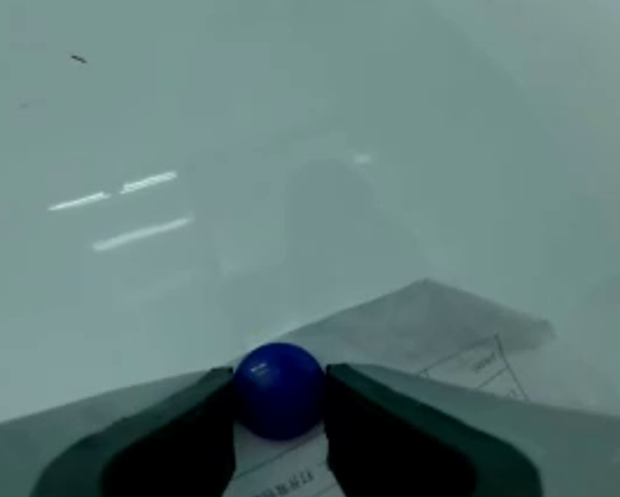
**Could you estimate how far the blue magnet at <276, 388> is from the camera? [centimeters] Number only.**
10.7

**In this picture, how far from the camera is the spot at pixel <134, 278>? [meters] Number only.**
0.114

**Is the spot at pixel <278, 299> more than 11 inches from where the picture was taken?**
no

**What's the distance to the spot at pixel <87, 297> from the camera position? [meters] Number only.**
0.109

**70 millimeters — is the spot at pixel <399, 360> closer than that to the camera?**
no

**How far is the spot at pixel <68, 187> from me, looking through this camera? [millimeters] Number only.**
120

